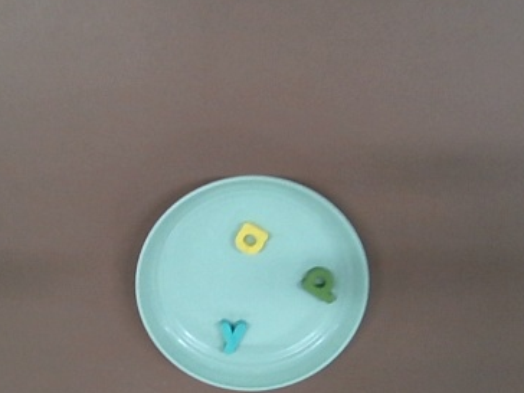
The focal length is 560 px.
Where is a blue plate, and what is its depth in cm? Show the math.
Location: (199, 284)
Edge pixels: (136, 282), (367, 282)
Size in pixels = 367 − 136 = 231 px
Physical size ≈ 19.8 cm
Depth = focal length × physical size ÷ size in pixels = 560 × 19.8 ÷ 231 = 48.0 cm
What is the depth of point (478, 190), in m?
0.47
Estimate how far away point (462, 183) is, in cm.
47.1
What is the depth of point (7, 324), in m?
0.52
